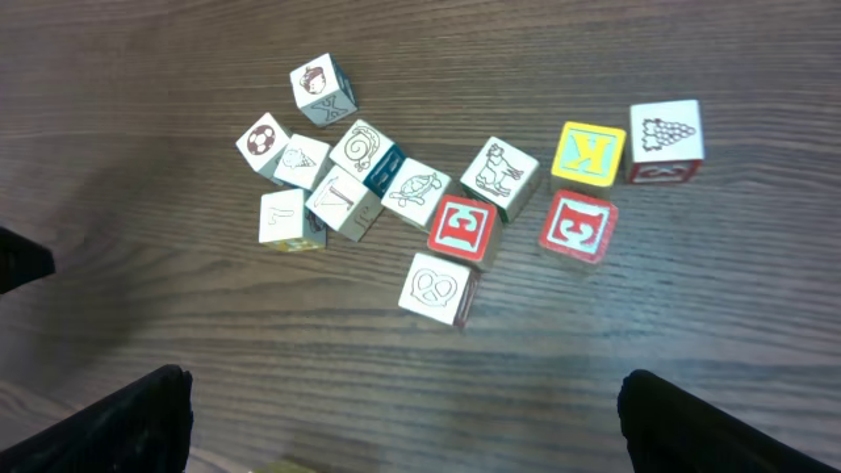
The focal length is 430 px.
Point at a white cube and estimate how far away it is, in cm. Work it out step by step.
Pixel: (325, 99)
Edges: (306, 63), (337, 119)
Span in the image = sqrt((337 - 306)^2 + (119 - 63)^2) = 64 px
Real span: about 4.0 cm
Distance from the camera = focal length * real span / span in the image = 430 * 4.0 / 64 = 26.9 cm
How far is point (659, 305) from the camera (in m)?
0.208
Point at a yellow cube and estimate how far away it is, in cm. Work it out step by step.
Pixel: (588, 155)
Edges: (580, 192), (594, 125)
Span in the image = sqrt((594 - 580)^2 + (192 - 125)^2) = 68 px
Real span: about 3.4 cm
Distance from the camera = focal length * real span / span in the image = 430 * 3.4 / 68 = 21.5 cm
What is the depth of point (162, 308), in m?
0.301
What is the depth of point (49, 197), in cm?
37.1
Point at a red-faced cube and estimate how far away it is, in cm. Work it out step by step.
Pixel: (465, 234)
Edges: (458, 259), (475, 201)
Span in the image = sqrt((475 - 458)^2 + (259 - 201)^2) = 60 px
Real span: about 3.1 cm
Distance from the camera = focal length * real span / span in the image = 430 * 3.1 / 60 = 22.2 cm
